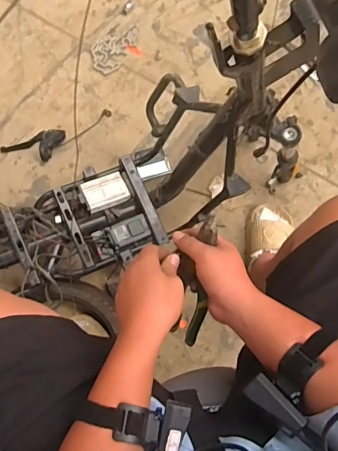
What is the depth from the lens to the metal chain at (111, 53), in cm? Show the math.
Edges: (136, 26), (93, 69)
Physical span across the line of sight ≈ 16.9 cm
Apparent span = √((136 − 93)² + (69 − 26)²) = 61 px
Focal length ≈ 440 px
Distance = focal length × physical span / apparent span = 440 × 16.9 / 61 = 121.9 cm
